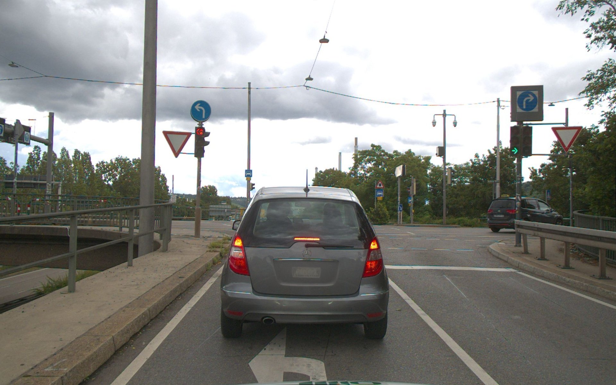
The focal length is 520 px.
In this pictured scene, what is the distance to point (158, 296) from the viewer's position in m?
6.52

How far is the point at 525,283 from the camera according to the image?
30.6ft

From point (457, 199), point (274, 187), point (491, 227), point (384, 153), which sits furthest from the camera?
point (384, 153)

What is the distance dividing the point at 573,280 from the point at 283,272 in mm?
6488

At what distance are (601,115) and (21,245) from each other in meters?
22.2

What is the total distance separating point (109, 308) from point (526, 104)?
1342 cm

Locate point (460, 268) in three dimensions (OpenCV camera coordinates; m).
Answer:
(3.20, 1.62, 11.22)

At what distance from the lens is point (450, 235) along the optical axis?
845 inches

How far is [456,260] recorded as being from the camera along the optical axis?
12454 mm

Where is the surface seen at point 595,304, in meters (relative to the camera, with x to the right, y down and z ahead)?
(4.09, 1.59, 7.50)

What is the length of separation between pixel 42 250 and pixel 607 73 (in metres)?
21.3

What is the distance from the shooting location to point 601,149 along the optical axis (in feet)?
46.9

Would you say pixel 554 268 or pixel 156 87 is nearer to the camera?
pixel 554 268

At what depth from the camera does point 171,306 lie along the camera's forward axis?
22.1 feet

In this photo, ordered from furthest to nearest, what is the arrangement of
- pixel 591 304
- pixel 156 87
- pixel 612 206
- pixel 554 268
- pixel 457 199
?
pixel 457 199
pixel 612 206
pixel 156 87
pixel 554 268
pixel 591 304

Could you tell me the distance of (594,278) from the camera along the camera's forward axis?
9249 mm

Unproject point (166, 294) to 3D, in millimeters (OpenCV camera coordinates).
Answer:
(-1904, 1289, 6701)

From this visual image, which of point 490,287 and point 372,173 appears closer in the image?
point 490,287

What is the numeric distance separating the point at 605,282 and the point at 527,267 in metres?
2.54

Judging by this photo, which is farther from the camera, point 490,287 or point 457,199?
point 457,199

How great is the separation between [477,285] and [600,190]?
790cm

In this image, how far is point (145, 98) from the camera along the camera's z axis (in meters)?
11.5

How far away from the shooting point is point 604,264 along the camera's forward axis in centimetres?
1109
